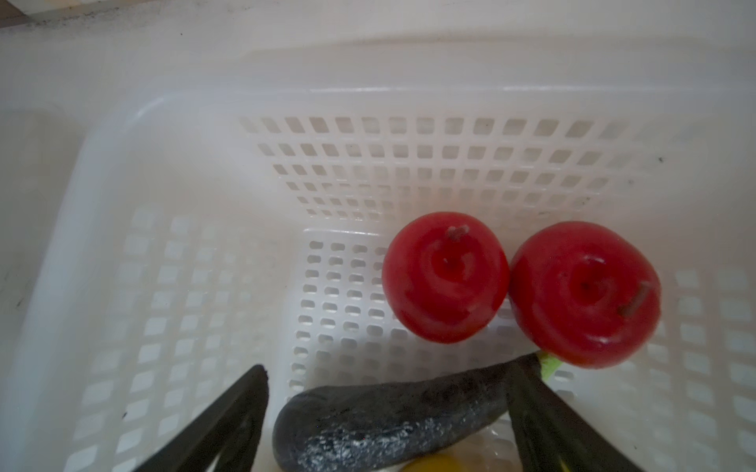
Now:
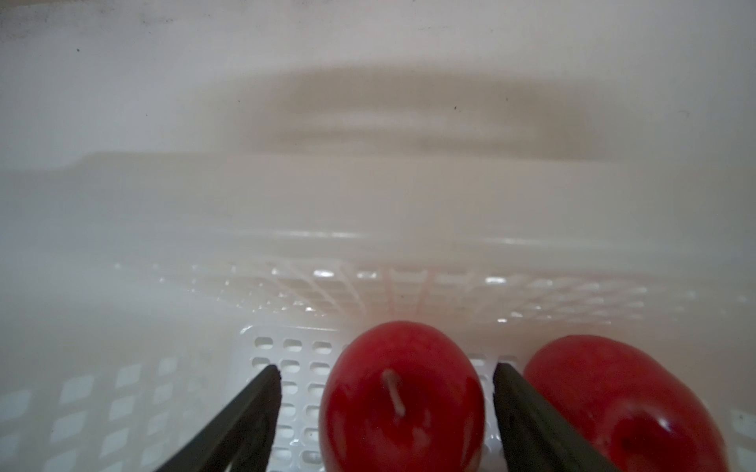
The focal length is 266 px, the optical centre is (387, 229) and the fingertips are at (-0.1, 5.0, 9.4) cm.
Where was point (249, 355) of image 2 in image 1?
[306, 253]
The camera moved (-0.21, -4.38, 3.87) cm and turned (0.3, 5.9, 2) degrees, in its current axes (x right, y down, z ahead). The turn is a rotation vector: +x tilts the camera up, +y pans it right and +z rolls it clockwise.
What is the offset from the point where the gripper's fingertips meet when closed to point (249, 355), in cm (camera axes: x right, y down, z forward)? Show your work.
Match in image 1: (306, 253)
Lens distortion: small
Without the rotation = (306, 253) rotated by (-0.3, -5.9, -2) degrees = (276, 259)
Shift in y = 259 - 355 = -96 px
Pixels from centre = 259 - 229 = 30 px
Depth = (focal length × move down - pixels from centre × move ahead) / shift = (266 × (-4.38) - 30 × 3.87) / (-96) = (-1165.08 - 116.1) / (-96) = -1281.18 / (-96) = 13.3 cm
Right of the camera ≈ -6.9 cm
Down from the camera ≈ 6.0 cm
From the fingertips = (right, down, depth) - fingertips = (-6.9, 6.0, 13.3) - (-0.1, 5.0, 9.4) = (-6.8, 1.0, 3.9) cm
Would the fingertips close on that exact spot? no
